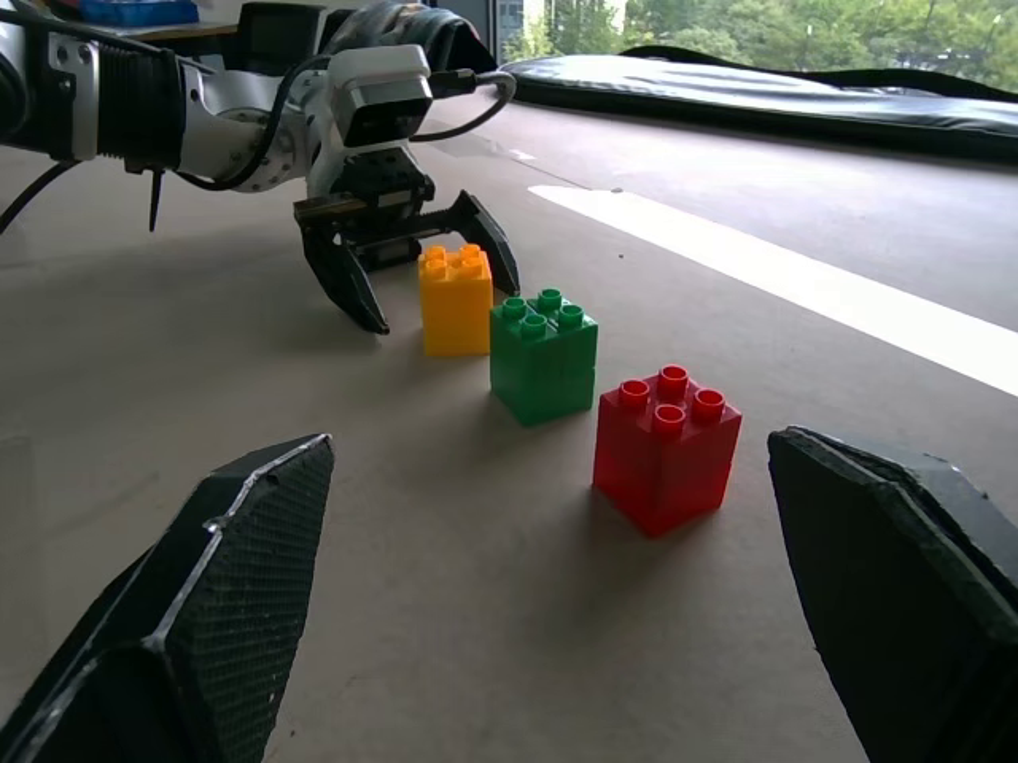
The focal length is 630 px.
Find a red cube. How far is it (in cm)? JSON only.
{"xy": [665, 429], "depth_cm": 17.5}
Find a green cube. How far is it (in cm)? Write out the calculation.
Position in the image: (543, 334)
Opposite edges: (543, 290), (543, 420)
Size in the image = 420 - 290 = 130 px
Actual size ~ 5.0 cm
Distance = focal length * actual size / size in the image = 630 * 5.0 / 130 = 24.2 cm
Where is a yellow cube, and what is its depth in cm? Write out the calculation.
Position in the image: (457, 301)
Opposite edges: (454, 252), (459, 355)
Size in the image = sqrt((459 - 454)**2 + (355 - 252)**2) = 103 px
Actual size ~ 4.6 cm
Distance = focal length * actual size / size in the image = 630 * 4.6 / 103 = 28.1 cm
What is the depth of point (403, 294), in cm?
32.9
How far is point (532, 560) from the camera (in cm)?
18.1
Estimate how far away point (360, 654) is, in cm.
15.7
